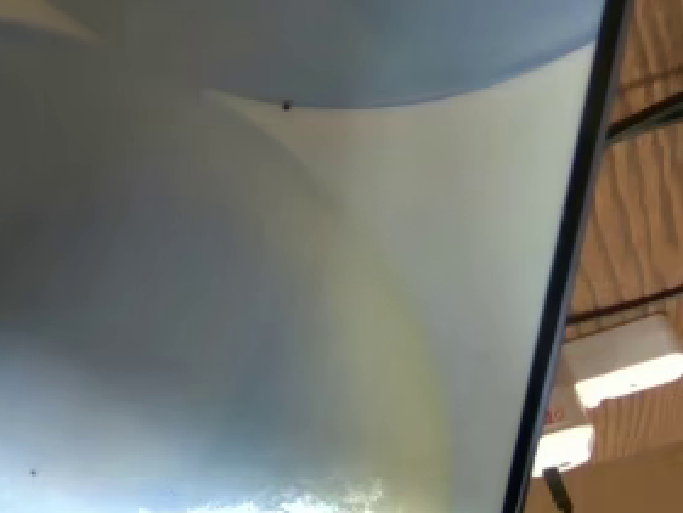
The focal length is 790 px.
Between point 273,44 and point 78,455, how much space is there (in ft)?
0.145

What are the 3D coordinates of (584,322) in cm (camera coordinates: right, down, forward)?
(12.4, 3.5, 44.8)

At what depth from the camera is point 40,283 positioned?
0.231 feet

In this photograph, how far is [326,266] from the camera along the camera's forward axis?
0.074 meters

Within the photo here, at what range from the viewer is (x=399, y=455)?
0.265 feet

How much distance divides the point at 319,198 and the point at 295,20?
0.050 feet

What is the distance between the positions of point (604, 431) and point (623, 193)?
424 millimetres

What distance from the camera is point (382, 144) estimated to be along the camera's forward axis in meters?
0.070

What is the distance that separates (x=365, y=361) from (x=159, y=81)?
1.27 inches

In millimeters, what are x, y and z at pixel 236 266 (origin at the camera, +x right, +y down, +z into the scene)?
(-10, 1, 72)

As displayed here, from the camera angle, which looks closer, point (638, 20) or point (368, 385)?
point (368, 385)

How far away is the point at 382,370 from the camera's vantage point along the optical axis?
78 mm

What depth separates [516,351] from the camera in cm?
7.8

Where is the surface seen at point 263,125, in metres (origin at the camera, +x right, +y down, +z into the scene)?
(-0.007, -0.011, 0.069)

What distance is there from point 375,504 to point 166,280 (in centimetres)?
3.2

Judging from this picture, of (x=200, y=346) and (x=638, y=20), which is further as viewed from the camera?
(x=638, y=20)

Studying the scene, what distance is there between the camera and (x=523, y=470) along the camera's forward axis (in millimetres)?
84

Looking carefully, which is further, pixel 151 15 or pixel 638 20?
pixel 638 20

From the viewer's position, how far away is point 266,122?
0.069 m

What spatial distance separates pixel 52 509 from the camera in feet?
0.256

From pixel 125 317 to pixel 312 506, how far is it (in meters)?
0.028
